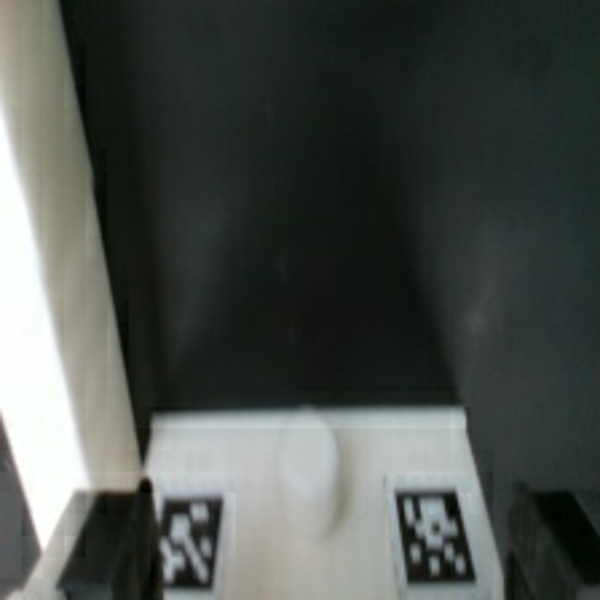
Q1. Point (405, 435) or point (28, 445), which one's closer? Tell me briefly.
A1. It looks like point (28, 445) is nearer.

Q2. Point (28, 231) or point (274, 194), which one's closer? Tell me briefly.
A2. It looks like point (28, 231) is nearer.

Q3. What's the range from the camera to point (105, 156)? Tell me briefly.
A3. 0.125 m.

